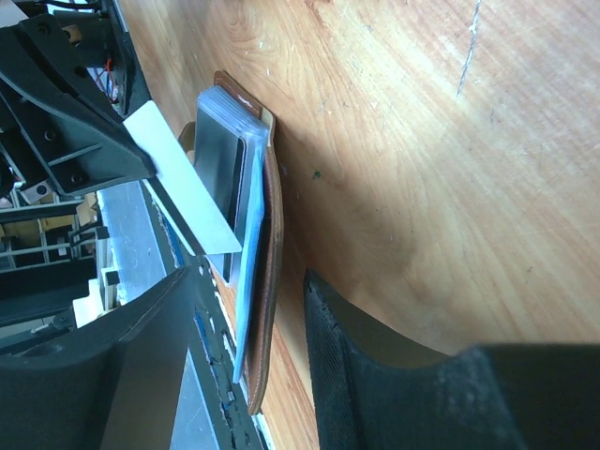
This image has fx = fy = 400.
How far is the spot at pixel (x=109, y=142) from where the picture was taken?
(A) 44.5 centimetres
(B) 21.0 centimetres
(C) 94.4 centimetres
(B)
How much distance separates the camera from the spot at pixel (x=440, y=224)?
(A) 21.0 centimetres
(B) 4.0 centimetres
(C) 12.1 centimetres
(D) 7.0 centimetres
(C)
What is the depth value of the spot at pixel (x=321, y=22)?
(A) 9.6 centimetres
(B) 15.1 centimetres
(B)
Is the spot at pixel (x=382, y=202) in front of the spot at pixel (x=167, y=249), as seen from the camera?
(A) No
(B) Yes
(B)
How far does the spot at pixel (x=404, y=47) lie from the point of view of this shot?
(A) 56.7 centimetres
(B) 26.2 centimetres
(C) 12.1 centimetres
(C)
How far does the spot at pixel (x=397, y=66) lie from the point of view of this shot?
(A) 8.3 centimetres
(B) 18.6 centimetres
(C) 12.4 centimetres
(C)
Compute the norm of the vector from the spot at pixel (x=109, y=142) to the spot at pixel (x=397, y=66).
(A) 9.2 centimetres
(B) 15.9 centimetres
(B)
